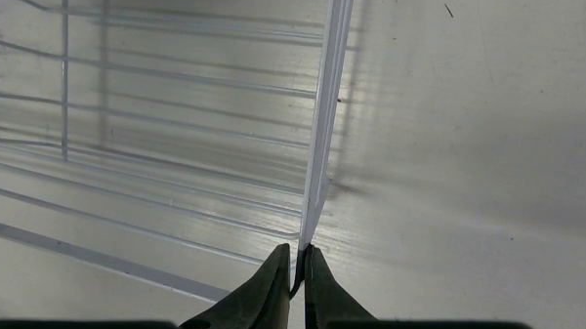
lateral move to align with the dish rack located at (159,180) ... Left: 10.9 centimetres.
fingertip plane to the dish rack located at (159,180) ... 11.7 centimetres.
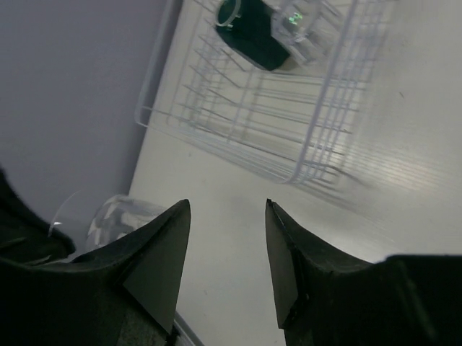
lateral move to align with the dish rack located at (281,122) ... Right: 7.6 centimetres.
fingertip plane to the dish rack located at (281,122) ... 27.6 centimetres.
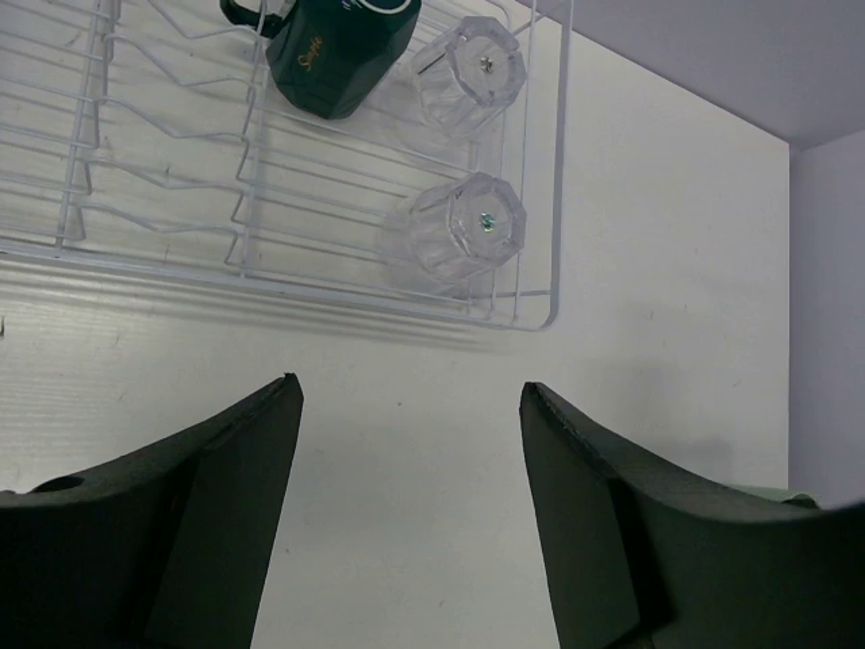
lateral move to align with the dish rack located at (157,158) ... Left: 19.2 centimetres.
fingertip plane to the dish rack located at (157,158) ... 24.6 centimetres.
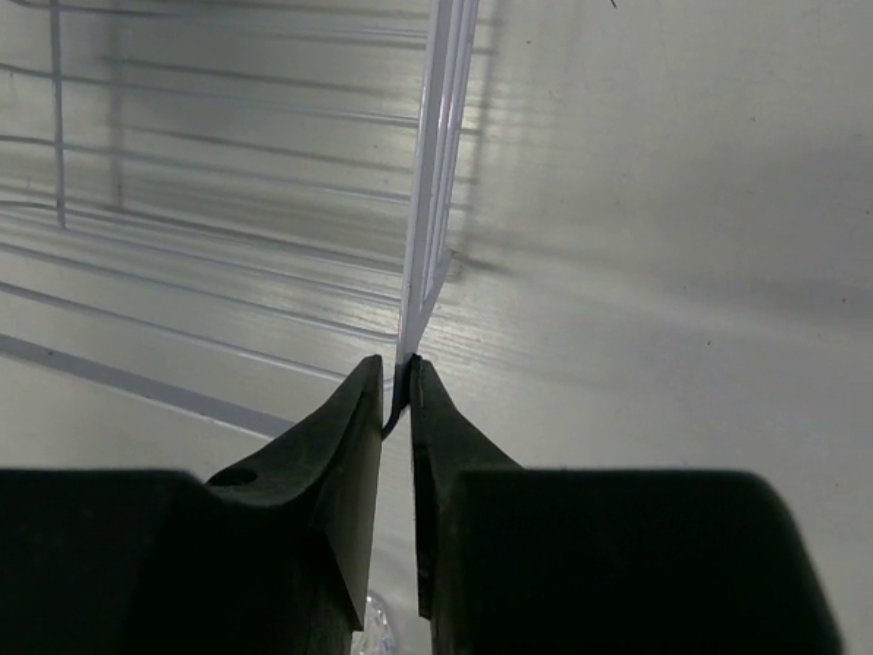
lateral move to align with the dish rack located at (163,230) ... Left: 12.6 centimetres.
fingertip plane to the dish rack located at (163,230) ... 13.3 centimetres.
